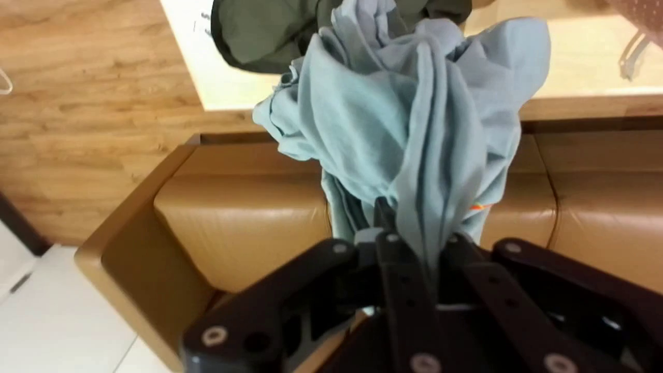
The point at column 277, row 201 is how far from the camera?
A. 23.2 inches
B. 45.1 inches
B
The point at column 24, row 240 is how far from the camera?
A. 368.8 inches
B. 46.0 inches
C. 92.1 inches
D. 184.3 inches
C
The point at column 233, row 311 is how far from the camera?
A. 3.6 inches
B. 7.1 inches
A
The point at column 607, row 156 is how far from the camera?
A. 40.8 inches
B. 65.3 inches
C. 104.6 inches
A
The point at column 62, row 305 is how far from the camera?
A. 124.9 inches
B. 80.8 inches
B
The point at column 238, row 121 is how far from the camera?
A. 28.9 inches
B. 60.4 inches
B
